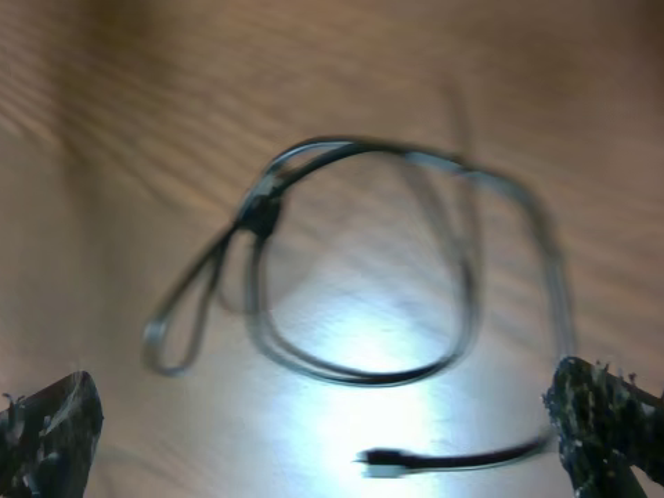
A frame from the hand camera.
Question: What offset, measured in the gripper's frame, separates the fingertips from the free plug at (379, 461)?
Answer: 1 inch right, 5 inches down, 4 inches forward

